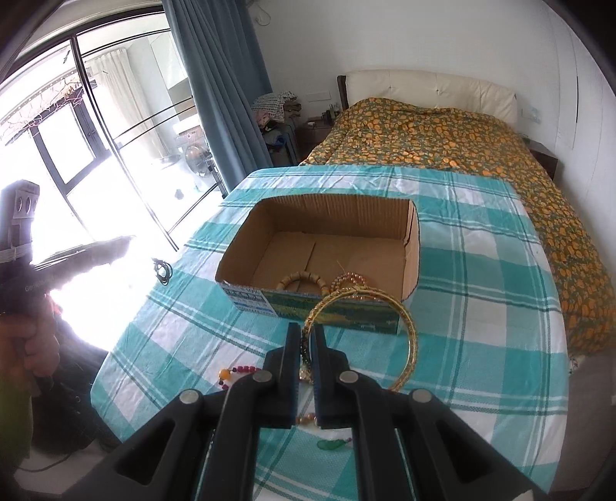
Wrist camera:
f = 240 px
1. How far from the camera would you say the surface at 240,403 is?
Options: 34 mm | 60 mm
60 mm
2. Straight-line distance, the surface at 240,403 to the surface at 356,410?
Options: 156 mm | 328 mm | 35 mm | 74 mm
35 mm
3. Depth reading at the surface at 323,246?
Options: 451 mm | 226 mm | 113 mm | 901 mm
451 mm
